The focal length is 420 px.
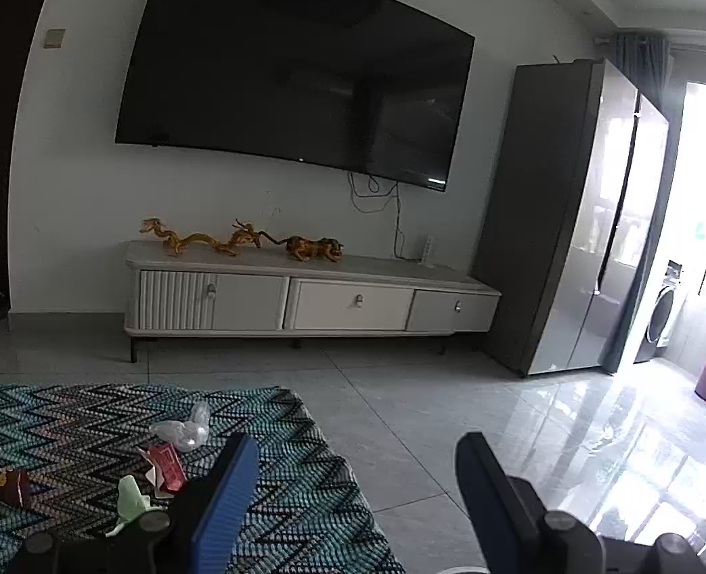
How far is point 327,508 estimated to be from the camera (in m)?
0.393

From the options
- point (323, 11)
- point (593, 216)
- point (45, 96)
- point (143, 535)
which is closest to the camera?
point (143, 535)

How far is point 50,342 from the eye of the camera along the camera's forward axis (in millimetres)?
1371

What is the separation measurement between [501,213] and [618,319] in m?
1.072

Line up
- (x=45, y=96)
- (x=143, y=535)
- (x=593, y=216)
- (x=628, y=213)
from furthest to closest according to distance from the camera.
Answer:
(x=628, y=213)
(x=593, y=216)
(x=45, y=96)
(x=143, y=535)

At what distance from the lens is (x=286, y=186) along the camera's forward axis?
1779mm

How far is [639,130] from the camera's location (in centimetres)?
183.2

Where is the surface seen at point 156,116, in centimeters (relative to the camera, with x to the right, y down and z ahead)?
(-75.4, -67.5, 138.6)

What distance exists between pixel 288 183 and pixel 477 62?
4.127 feet

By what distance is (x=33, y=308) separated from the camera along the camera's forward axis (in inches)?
56.03

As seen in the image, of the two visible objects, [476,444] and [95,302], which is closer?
[476,444]

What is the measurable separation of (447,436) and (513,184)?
1452 millimetres

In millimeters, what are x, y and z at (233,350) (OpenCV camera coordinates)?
(-508, 263, 1707)

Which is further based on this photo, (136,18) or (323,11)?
(323,11)

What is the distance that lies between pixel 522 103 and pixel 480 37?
0.450 m

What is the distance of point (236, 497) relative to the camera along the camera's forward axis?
0.093 m

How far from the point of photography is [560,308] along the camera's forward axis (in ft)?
6.421

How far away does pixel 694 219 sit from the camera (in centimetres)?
260.4

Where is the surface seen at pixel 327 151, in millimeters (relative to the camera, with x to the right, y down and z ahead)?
(-113, -595, 1761)

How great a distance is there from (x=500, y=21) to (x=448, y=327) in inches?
71.33

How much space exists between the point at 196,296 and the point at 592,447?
1730 mm

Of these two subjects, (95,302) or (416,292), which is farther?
(416,292)

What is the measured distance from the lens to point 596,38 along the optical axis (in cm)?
230.3
